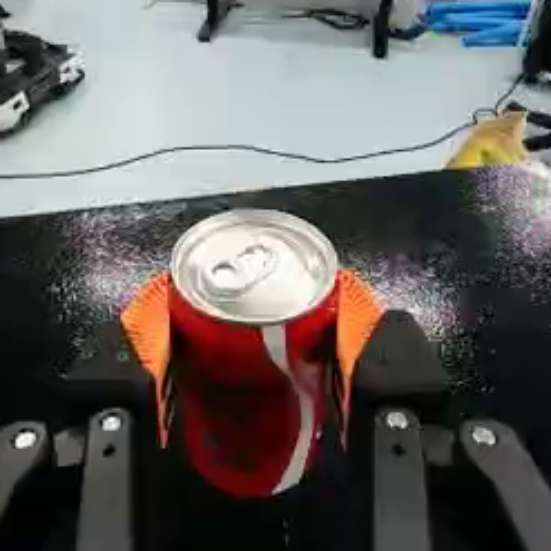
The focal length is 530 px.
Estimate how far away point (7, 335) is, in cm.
28.0
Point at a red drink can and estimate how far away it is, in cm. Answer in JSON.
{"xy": [255, 271], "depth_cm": 17.6}
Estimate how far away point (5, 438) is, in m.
0.121
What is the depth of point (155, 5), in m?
3.064
